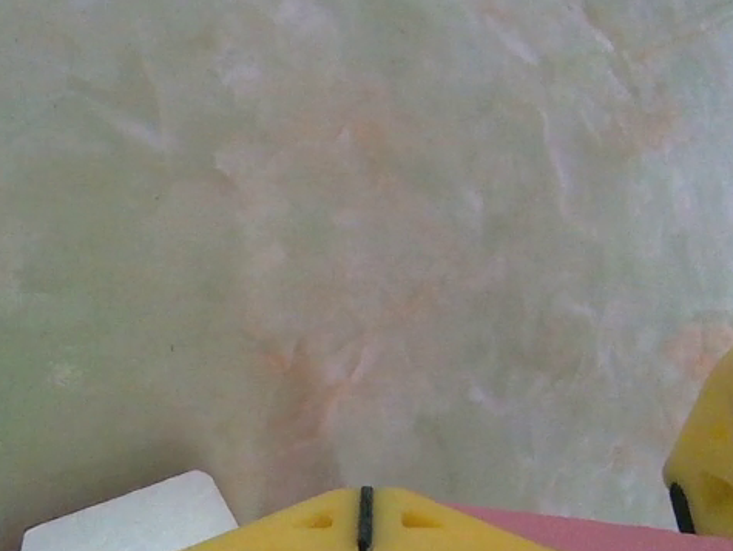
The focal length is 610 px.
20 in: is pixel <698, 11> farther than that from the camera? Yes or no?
no
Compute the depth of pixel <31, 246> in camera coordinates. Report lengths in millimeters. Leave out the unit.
114
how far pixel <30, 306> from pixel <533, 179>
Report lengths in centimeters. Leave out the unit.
17.4
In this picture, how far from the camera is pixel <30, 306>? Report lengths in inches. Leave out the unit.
4.4
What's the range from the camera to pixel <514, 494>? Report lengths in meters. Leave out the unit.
0.201
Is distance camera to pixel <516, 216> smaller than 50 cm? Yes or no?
yes
